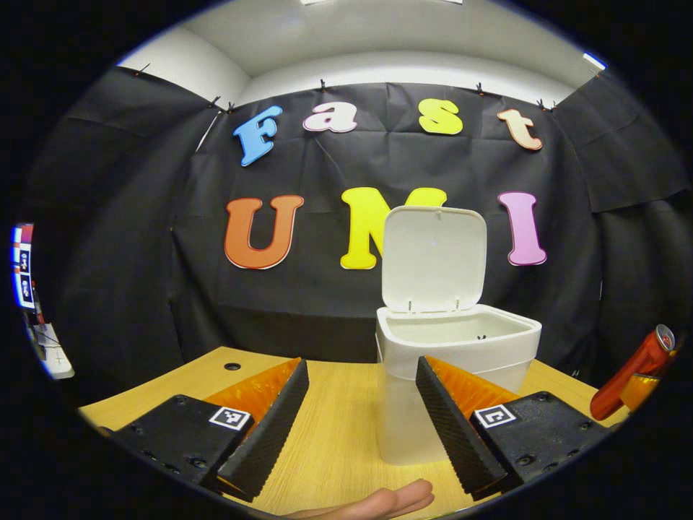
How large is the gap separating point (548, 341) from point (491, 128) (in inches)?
38.91

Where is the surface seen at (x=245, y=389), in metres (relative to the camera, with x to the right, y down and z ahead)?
(-0.055, 0.075, 0.094)

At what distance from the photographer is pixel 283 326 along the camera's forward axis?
2.175 ft

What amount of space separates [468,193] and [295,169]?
23.92 inches

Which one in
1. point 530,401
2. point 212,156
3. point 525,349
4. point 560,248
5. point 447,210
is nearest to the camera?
point 530,401

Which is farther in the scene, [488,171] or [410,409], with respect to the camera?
[488,171]

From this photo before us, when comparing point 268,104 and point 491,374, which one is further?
point 268,104

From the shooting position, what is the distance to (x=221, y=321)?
0.688 meters

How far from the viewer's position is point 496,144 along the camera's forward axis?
2.194 feet

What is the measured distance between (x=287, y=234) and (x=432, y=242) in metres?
0.493

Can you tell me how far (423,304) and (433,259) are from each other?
0.082 meters

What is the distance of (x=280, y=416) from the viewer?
82mm

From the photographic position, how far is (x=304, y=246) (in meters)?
0.700

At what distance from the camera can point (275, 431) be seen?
0.232ft

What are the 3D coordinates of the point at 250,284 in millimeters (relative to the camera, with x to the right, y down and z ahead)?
(-310, 85, 691)

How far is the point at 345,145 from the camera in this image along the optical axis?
73.9 cm

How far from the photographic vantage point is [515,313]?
59.7 cm
